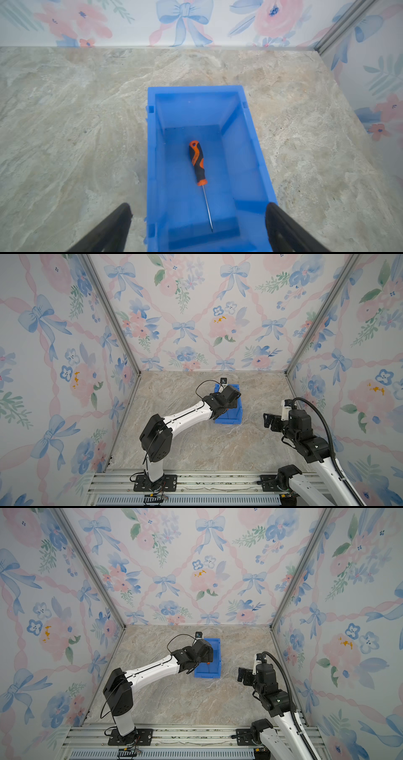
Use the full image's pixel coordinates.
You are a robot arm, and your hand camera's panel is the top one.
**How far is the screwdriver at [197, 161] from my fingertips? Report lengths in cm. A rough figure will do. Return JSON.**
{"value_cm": 17}

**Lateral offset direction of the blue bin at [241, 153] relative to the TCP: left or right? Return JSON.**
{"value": "right"}

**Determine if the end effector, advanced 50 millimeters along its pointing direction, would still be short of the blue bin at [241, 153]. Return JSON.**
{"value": true}

